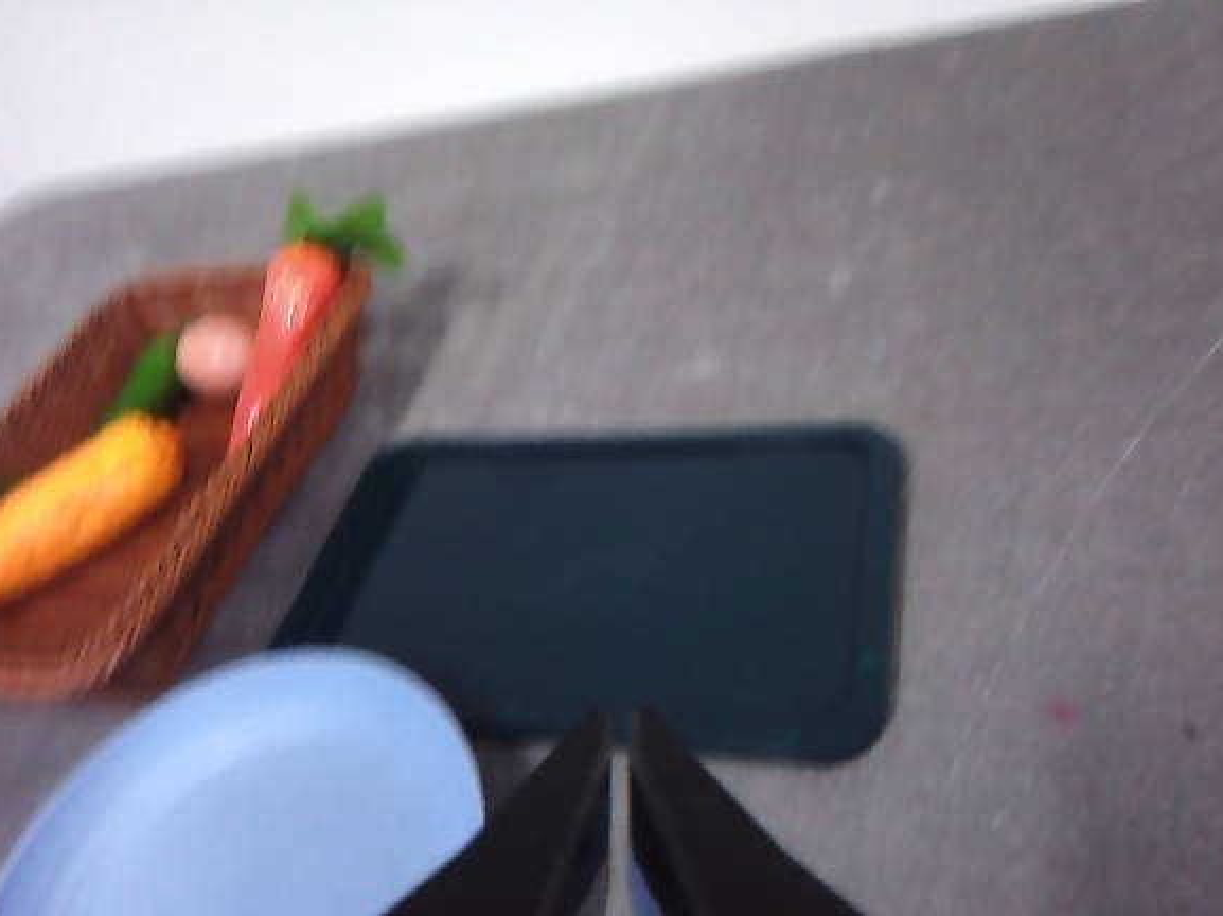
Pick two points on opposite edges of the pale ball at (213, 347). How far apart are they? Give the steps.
Real span ~ 4.8 cm
Endpoints: (203, 396), (221, 315)
Apparent span = sqrt((221 - 203)**2 + (396 - 315)**2) = 83 px
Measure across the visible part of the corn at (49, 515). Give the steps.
Real span ~ 5.0 cm
Endpoints: (26, 480), (81, 563)
Apparent span = sqrt((81 - 26)**2 + (563 - 480)**2) = 100 px
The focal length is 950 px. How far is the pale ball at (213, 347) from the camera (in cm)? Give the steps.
Distance from the camera = focal length * real span / apparent span = 950 * 4.8 / 83 = 54.9 cm
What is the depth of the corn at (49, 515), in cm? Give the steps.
Distance from the camera = focal length * real span / apparent span = 950 * 5.0 / 100 = 47.5 cm
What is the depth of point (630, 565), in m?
0.407
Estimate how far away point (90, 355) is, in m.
0.569
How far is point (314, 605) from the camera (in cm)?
44.3
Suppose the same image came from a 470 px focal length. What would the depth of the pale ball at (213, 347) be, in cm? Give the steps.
Distance from the camera = focal length * real span / apparent span = 470 * 4.8 / 83 = 27.2 cm
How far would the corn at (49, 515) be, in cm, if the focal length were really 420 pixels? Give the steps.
Distance from the camera = focal length * real span / apparent span = 420 * 5.0 / 100 = 21.0 cm
